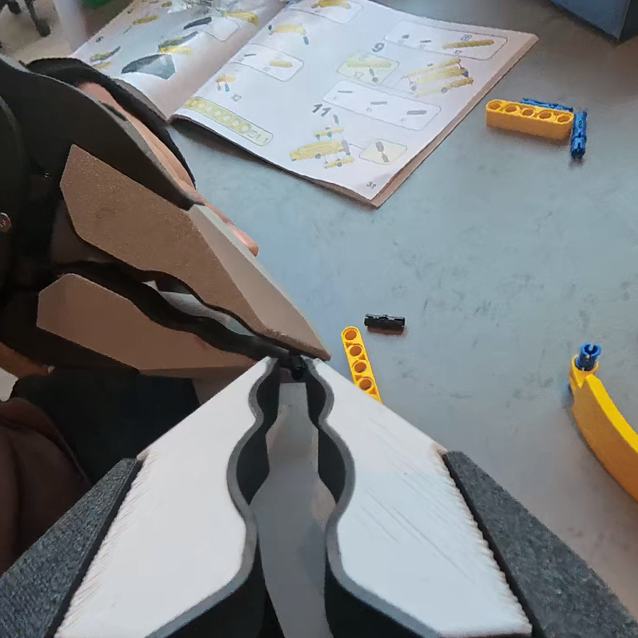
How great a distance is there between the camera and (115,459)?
31.9 cm

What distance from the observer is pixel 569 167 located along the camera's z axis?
224mm

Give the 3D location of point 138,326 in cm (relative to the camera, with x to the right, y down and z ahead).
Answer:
(-6.2, 0.4, 16.2)

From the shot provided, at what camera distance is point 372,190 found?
0.24 metres

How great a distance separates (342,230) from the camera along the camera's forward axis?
24.2cm

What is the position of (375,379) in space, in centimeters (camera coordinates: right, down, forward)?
(2.2, 2.6, 18.8)

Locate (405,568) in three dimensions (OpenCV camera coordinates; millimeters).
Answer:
(13, 39, 68)

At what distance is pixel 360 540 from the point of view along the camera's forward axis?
0.238ft

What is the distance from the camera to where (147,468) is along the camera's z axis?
0.09 metres

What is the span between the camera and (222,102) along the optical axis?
0.32m

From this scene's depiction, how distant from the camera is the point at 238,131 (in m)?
0.30

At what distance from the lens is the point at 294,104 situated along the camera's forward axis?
30.6 centimetres
